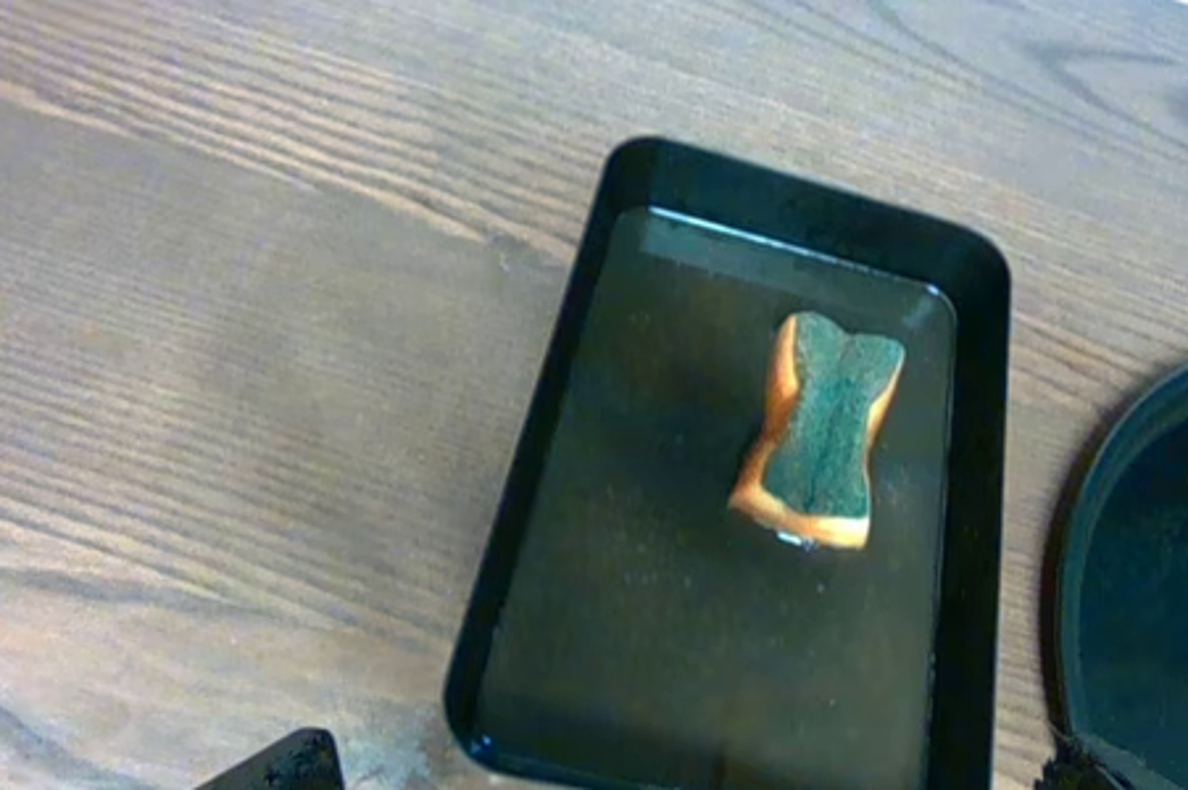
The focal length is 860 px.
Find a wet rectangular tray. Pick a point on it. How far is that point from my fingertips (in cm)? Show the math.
Where the fingertips would meet: pixel (687, 778), depth ≈ 9.5 cm
Wet rectangular tray: pixel (707, 670), depth ≈ 32.6 cm
Forward = object depth − fingertip depth = 32.6 − 9.5 = 23.1 cm
Right of the fingertips ≈ 0.5 cm
Down from the fingertips ≈ 4.0 cm
Distance = √(forward² + right² + down²) = √(23.1² + 0.5² + 4.0²) = 23.4 cm
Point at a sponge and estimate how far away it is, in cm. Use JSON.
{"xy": [802, 488], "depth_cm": 33.2}
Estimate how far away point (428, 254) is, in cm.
37.2
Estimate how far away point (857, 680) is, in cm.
33.6
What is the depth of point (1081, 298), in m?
0.44
